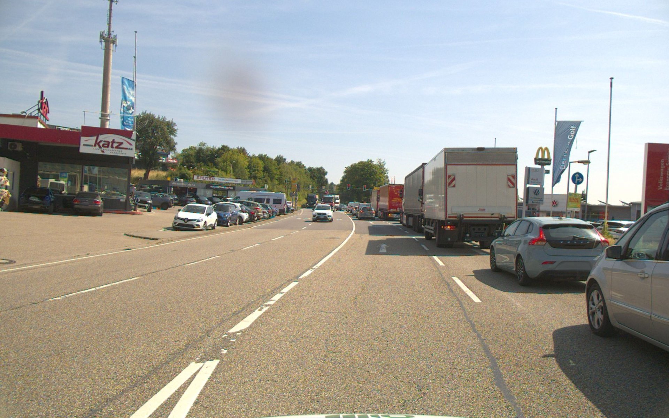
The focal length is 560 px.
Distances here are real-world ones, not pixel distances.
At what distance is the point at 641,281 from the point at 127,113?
37333 mm

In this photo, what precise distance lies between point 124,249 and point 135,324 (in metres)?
13.8

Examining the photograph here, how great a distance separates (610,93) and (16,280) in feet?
85.4

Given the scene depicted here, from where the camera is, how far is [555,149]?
3530cm

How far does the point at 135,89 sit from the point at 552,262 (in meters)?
34.7

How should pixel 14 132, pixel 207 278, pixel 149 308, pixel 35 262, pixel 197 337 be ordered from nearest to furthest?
pixel 197 337 → pixel 149 308 → pixel 207 278 → pixel 35 262 → pixel 14 132

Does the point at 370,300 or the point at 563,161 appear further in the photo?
the point at 563,161

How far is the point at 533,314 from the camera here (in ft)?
27.8

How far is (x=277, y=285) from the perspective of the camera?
36.8ft

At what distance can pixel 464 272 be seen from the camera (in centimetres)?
1390

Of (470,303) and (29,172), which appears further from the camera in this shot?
(29,172)

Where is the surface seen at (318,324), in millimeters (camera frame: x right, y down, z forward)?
(-286, 1490, 7409)

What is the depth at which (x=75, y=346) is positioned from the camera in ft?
20.3

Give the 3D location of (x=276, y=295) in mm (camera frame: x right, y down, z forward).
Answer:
(-1128, 1510, 9933)

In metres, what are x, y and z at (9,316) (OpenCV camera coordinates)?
(-4.60, 1.47, 7.83)

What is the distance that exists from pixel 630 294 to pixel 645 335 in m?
0.44

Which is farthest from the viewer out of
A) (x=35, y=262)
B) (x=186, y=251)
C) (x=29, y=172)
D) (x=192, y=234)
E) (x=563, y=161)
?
(x=29, y=172)

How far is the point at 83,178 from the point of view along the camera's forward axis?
38271 millimetres

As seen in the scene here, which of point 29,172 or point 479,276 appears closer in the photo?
point 479,276

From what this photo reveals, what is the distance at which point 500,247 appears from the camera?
45.3 feet

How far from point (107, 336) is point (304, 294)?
3926 mm

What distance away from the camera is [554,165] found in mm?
35334

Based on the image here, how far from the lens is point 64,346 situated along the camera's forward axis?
612cm
